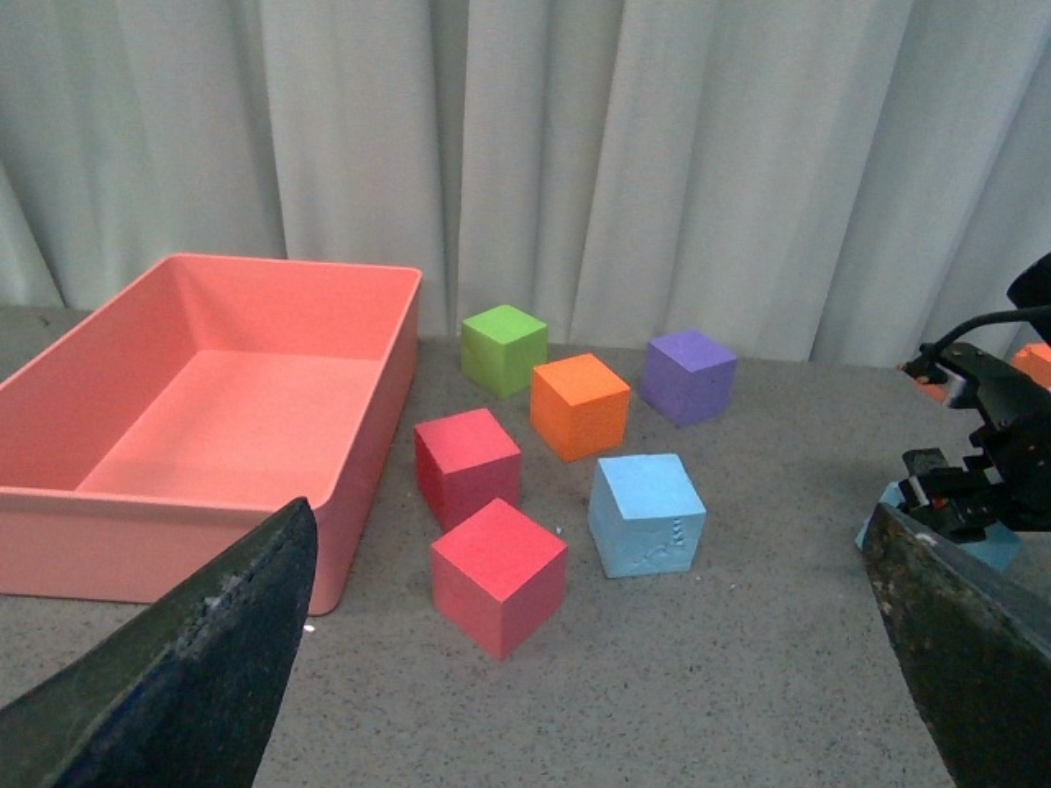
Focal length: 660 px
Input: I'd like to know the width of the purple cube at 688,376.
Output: 8.3 cm
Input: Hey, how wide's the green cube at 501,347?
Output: 8.2 cm
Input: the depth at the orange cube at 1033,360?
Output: 64.6 cm
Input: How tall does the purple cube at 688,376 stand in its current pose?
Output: 6.1 cm
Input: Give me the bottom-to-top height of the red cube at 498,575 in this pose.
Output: 5.7 cm
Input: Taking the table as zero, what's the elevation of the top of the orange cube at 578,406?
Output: 6.1 cm
